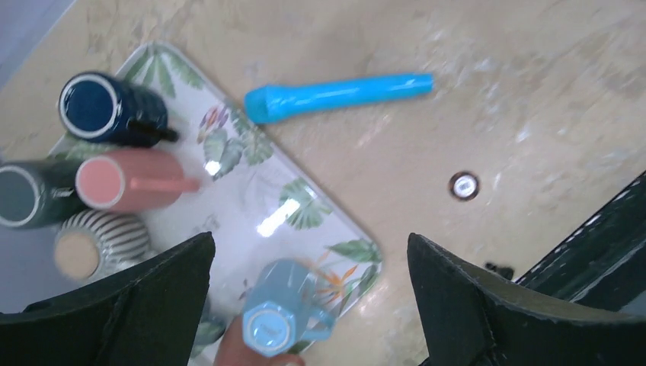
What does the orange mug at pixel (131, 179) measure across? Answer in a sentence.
The orange mug at pixel (131, 179) is roughly 2.9 inches across.
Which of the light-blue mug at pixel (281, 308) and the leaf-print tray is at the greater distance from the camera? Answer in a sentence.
Comparing how far the light-blue mug at pixel (281, 308) and the leaf-print tray are from the camera, the farther is the leaf-print tray.
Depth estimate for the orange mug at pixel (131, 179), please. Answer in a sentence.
The distance between the lens and the orange mug at pixel (131, 179) is 14.0 inches.
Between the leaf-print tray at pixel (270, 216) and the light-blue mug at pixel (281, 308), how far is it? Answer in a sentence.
distance from the light-blue mug at pixel (281, 308) to the leaf-print tray at pixel (270, 216) is roughly 5.5 inches
